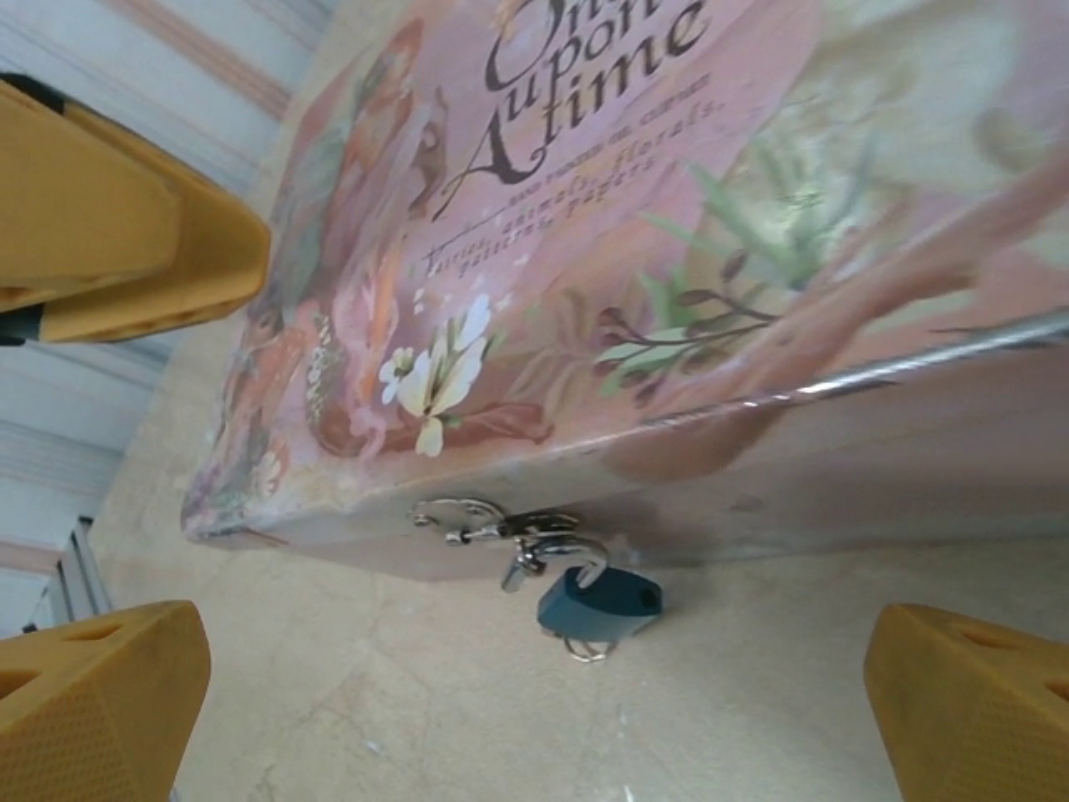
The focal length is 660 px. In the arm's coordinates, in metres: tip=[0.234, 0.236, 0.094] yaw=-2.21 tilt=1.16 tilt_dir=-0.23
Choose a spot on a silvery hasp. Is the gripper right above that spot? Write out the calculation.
Silvery hasp: at (493, 522)
Where the gripper would land: (786, 694)
Gap right in the picture: about -0.019 m
Gap up in the picture: about 0.026 m
Picture right, in the arm's axes = (cos(yaw), sin(yaw)) = (cos(-2.21), sin(-2.21)) = (-0.597, -0.803)
Picture up, in the arm's axes = (-sin(yaw), cos(yaw)) = (0.803, -0.597)
Move = gap right * picture right + gap up * picture up = -0.019 * (-0.597, -0.803) + 0.026 * (0.803, -0.597) = (0.032, 0.000) m
New position = tip + move = (0.234, 0.236) + (0.032, 0.000) = (0.266, 0.236) m
Distance to move = sqrt(0.032^2 + 0.000^2) = 0.032 m
Lined up (within 0.02 m)? 0.032 >= 0.02, so no
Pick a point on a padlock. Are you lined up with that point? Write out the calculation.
Padlock: at (598, 602)
Where the gripper would land: (786, 694)
Gap right in the picture: about -0.029 m
Gap up in the picture: about 0.021 m
Picture right, in the arm's axes = (cos(yaw), sin(yaw)) = (cos(-2.21), sin(-2.21)) = (-0.597, -0.803)
Picture up, in the arm's axes = (-sin(yaw), cos(yaw)) = (0.803, -0.597)
Move = gap right * picture right + gap up * picture up = -0.029 * (-0.597, -0.803) + 0.021 * (0.803, -0.597) = (0.034, 0.011) m
New position = tip + move = (0.234, 0.236) + (0.034, 0.011) = (0.268, 0.247) m
Distance to move = sqrt(0.034^2 + 0.011^2) = 0.036 m
Lined up (within 0.02 m)? 0.036 >= 0.02, so no
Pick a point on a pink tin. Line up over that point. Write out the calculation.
Pink tin: at (668, 234)
Where the gripper would land: (786, 694)
Gap right in the picture: about 0.033 m, after correcting for the viewing angle (in raw pixels, the point is left of the landing spot)
Gap up in the picture: about 0.052 m
Picture right, in the arm's axes = (cos(yaw), sin(yaw)) = (cos(-2.21), sin(-2.21)) = (-0.597, -0.803)
Picture up, in the arm's axes = (-sin(yaw), cos(yaw)) = (0.803, -0.597)
Move = gap right * picture right + gap up * picture up = 0.033 * (-0.597, -0.803) + 0.052 * (0.803, -0.597) = (0.022, -0.058) m
New position = tip + move = (0.234, 0.236) + (0.022, -0.058) = (0.256, 0.178) m
Distance to move = sqrt(0.022^2 + (-0.058)^2) = 0.062 m
Lined up already (within 0.02 m)? 0.062 >= 0.02, so no
